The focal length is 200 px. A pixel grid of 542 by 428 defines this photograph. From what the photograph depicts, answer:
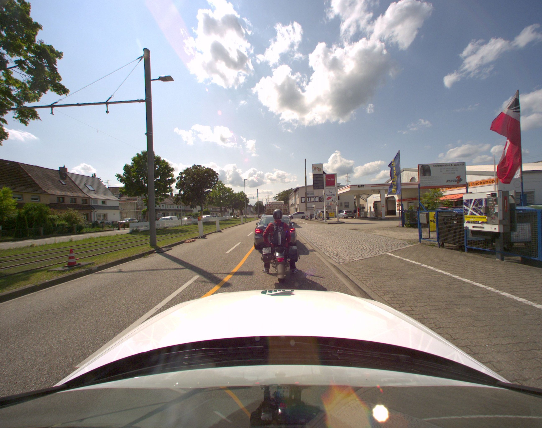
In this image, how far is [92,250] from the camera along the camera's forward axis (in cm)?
1041

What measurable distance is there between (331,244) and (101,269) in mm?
8490

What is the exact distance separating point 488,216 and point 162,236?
18.5m

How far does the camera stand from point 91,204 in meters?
36.6

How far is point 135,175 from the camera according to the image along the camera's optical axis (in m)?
22.9

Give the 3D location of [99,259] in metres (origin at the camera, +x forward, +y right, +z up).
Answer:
(7.43, -6.44, -1.70)

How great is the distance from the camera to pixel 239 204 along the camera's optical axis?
7464cm

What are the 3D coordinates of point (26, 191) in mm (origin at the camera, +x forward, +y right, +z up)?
(27386, -33546, 2848)

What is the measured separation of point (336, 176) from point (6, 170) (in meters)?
44.3

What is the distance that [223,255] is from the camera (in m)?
7.70

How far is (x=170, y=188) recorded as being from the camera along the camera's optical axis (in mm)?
26001

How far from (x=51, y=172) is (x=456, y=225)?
51.7m

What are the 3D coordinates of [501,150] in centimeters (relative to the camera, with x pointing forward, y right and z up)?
(883, 985, 267)

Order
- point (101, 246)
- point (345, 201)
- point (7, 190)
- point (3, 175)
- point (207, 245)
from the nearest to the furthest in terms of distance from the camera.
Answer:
point (207, 245), point (101, 246), point (7, 190), point (3, 175), point (345, 201)

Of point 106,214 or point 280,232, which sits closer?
point 280,232

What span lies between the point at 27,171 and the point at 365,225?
4725cm

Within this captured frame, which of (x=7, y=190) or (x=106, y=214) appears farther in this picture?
(x=106, y=214)

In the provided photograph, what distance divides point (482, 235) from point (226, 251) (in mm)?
8122

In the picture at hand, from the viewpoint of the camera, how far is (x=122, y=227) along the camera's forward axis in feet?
114

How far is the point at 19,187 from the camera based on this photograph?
27.3 metres

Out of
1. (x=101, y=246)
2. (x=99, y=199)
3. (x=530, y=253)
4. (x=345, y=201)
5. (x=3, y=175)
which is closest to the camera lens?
(x=530, y=253)

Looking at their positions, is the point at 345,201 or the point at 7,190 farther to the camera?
the point at 345,201

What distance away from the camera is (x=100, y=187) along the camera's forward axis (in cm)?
4177
